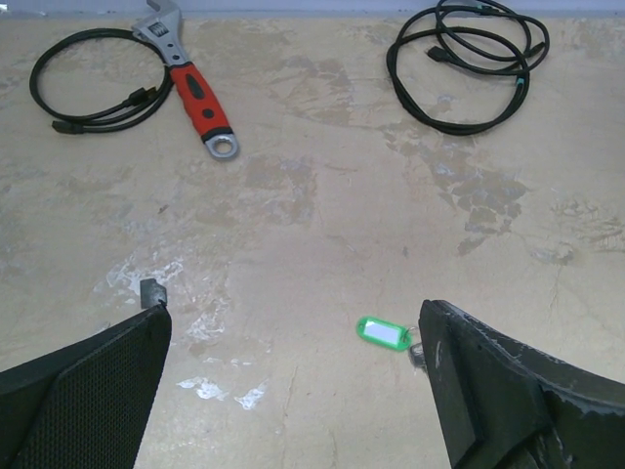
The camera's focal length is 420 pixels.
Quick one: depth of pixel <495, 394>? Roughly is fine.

approx. 9 cm

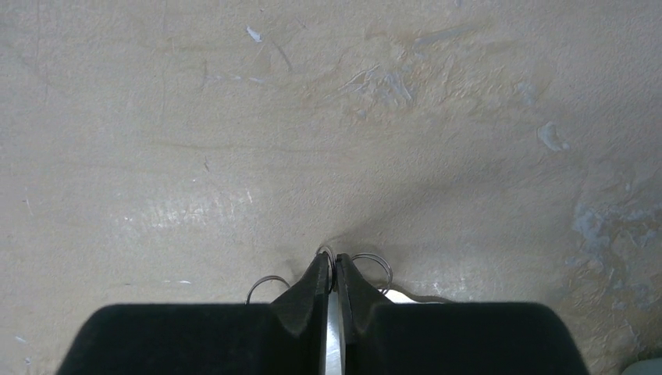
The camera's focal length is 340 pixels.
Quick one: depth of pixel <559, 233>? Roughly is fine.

approx. 15 cm

